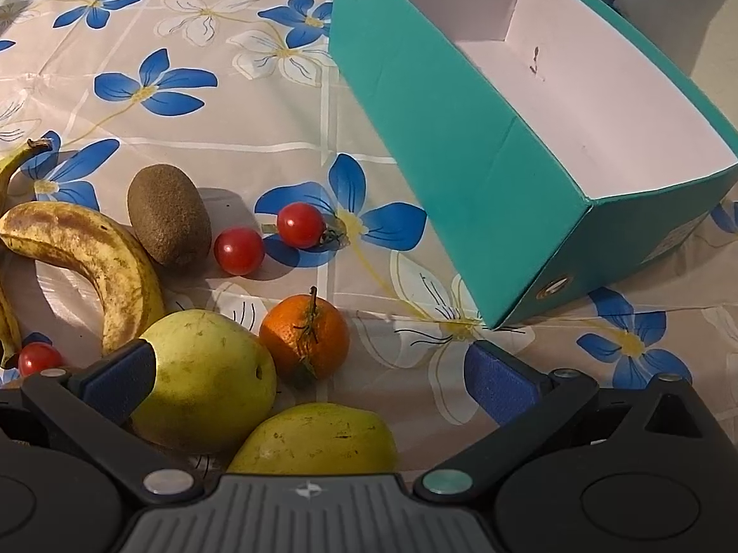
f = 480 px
Operator: in this photo, which way does the teal box at [526, 168] have to slide to end up at the flowered cloth at [198, 68]: right or left?
Robot: Left
Operator: To end up at the kiwi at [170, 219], should the teal box at [526, 168] be nudged left or right?
Robot: Left
Operator: Compared to the orange at [304, 331], is the teal box at [526, 168] down or up on screen?
Robot: Up
Operator: Answer right or left: where is the teal box at [526, 168] relative to the orange at [304, 331] in the photo?
Robot: Right
